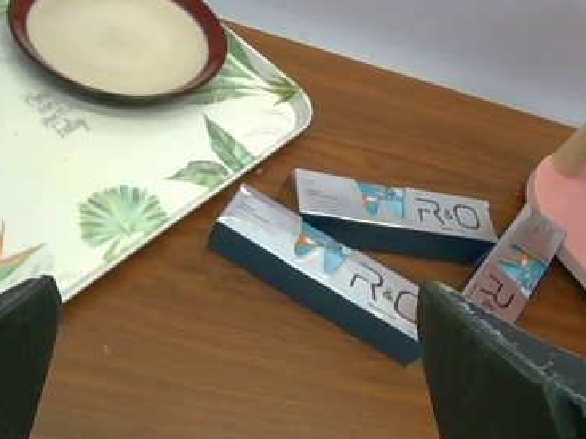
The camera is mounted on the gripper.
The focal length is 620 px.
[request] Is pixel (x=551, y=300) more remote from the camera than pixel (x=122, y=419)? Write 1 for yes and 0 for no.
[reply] 1
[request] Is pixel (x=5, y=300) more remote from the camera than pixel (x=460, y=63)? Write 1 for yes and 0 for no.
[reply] 0
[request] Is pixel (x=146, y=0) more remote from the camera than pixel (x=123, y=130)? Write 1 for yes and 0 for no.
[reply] 1
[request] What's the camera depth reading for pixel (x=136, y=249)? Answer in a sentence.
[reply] From the viewpoint of this photo, pixel (x=136, y=249) is 456 millimetres away.
